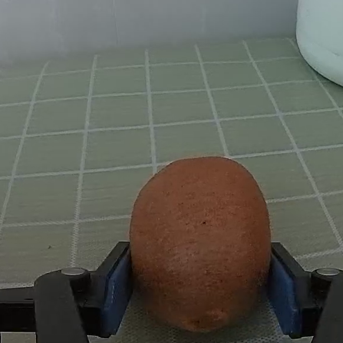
Q: how wide is the brown kiwi at pixel 201,241, more than 2.7 inches? (Y/N)
A: N
